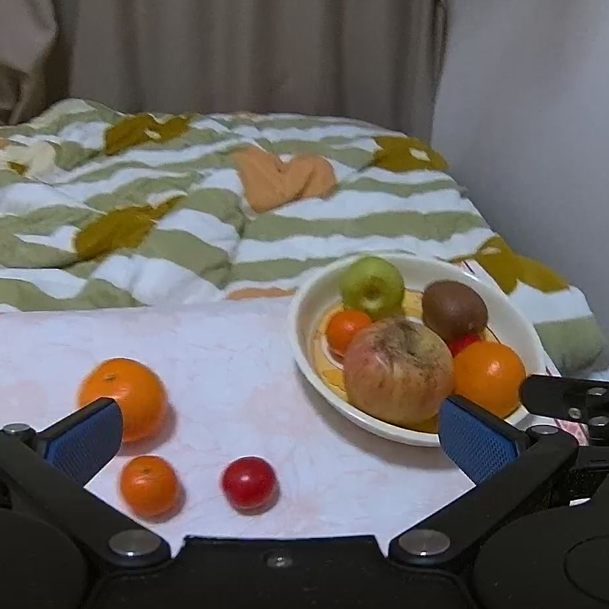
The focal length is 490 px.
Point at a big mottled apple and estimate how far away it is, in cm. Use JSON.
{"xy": [398, 382], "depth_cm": 27.6}
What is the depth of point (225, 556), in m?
0.060
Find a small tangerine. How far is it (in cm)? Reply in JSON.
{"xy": [150, 486], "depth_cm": 25.3}
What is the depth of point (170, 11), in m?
1.207
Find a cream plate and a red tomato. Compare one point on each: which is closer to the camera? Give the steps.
Cream plate: at (302, 315), depth ≈ 37.1 cm
Red tomato: at (248, 483), depth ≈ 26.4 cm
Comparison: 26.4 < 37.1
Closer: red tomato
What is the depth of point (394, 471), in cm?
29.8
